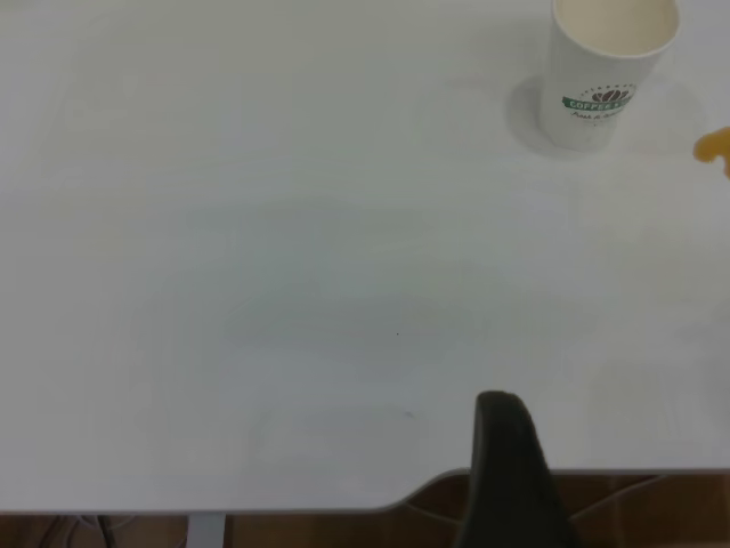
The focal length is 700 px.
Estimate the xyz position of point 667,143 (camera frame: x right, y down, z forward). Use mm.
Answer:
(244, -115, 584)

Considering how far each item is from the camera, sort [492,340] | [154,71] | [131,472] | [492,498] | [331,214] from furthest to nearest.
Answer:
[154,71] → [331,214] → [492,340] → [131,472] → [492,498]

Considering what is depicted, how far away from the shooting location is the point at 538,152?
581 mm

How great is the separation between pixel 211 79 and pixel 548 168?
29.9 centimetres

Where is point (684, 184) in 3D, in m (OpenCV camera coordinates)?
(0.251, -0.079, 0.567)

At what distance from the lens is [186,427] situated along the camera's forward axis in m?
0.48

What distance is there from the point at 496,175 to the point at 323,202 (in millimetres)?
143

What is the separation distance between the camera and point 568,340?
1.668 ft

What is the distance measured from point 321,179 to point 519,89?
19.3 centimetres

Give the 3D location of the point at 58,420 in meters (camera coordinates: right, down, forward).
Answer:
(-0.215, 0.095, 0.483)

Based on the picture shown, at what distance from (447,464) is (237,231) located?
0.781ft

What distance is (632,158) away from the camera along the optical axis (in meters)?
0.58

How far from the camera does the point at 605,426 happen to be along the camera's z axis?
0.48 m

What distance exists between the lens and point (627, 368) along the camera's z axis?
50.0 centimetres

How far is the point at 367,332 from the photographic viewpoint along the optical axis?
1.676 feet

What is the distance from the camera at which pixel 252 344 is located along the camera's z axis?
1.663 feet

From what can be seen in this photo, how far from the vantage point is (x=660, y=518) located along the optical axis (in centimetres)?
128.4

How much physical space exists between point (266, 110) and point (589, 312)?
12.33 inches

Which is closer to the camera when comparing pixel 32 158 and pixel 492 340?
pixel 492 340

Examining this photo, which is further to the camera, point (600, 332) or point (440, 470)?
point (600, 332)

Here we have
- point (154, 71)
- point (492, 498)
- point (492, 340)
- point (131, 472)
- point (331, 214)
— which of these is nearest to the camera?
point (492, 498)

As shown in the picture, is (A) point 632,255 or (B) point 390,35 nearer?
(A) point 632,255

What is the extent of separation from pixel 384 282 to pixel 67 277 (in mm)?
238
